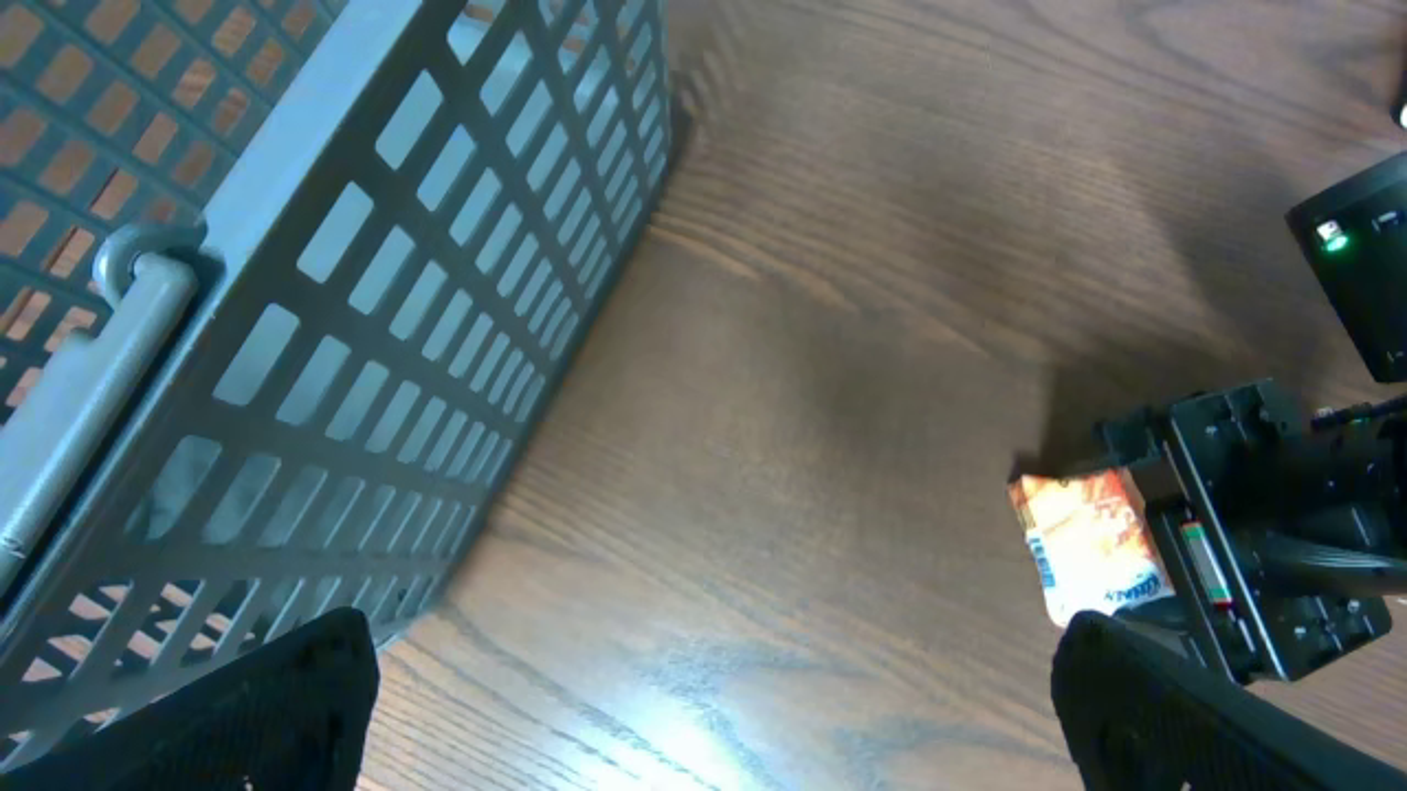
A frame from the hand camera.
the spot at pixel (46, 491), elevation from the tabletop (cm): 28.0
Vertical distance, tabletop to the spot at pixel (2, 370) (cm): 9.6
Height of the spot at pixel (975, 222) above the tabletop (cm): 0.0
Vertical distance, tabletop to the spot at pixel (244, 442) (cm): 22.4
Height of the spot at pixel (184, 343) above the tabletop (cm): 27.4
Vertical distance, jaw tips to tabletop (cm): 28.6
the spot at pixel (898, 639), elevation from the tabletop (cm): 0.0
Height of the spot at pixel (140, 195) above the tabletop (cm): 8.5
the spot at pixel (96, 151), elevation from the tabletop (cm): 11.2
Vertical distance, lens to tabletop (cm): 38.6
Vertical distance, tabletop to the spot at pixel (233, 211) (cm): 27.4
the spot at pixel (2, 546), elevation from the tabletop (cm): 28.1
